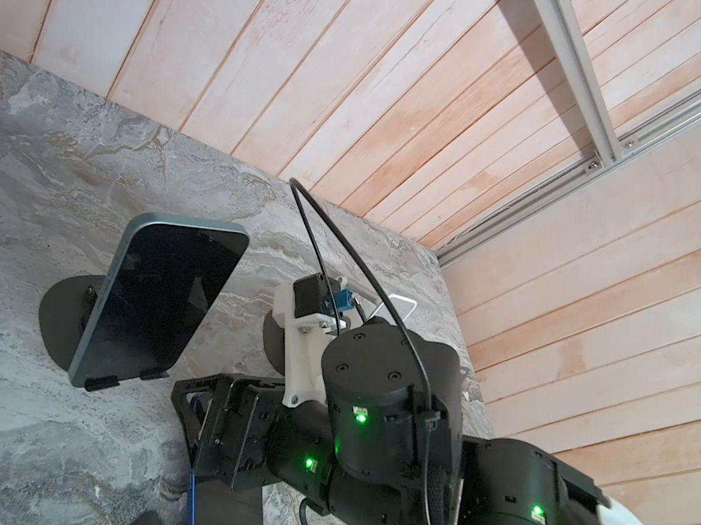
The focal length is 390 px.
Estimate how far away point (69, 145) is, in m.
0.355
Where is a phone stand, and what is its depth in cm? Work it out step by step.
Location: (68, 301)
Edge pixels: (48, 352), (79, 275)
Size in the image = sqrt((79 - 48)^2 + (352 - 275)^2) = 83 px
Physical size: about 6.1 cm
Depth = focal length * physical size / size in the image = 390 * 6.1 / 83 = 28.7 cm
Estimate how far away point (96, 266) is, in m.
0.332
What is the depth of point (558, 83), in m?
0.586
